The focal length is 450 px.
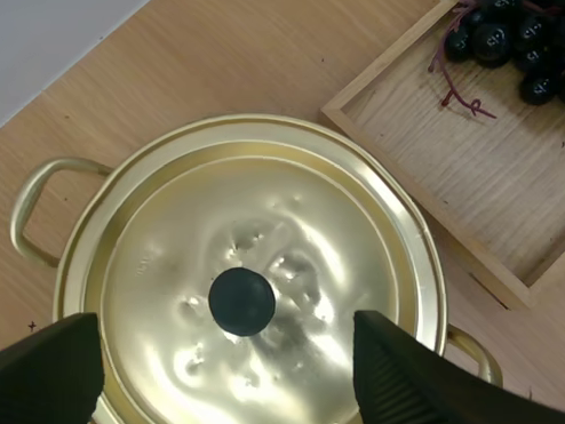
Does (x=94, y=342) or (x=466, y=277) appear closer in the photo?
(x=94, y=342)

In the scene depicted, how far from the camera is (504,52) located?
25.4cm

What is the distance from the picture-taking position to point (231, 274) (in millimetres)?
169

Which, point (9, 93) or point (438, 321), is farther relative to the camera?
point (9, 93)

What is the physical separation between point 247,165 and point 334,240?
5.3cm

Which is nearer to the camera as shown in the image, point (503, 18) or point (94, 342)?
point (94, 342)

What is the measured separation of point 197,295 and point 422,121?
177 millimetres

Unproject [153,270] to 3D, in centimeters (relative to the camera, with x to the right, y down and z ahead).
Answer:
(-5.8, 2.6, 19.7)

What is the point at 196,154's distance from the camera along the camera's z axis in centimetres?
20.7

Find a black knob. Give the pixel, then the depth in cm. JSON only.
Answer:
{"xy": [240, 302], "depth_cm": 16.7}

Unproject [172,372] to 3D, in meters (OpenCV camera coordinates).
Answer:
(-0.047, 0.068, 0.186)

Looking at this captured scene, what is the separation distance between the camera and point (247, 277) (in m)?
0.169

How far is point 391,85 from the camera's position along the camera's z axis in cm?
28.2

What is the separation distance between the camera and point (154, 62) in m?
0.298

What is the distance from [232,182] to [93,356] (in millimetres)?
110

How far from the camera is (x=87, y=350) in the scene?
4.27 inches

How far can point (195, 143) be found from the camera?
0.679 feet

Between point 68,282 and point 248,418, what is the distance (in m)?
0.099
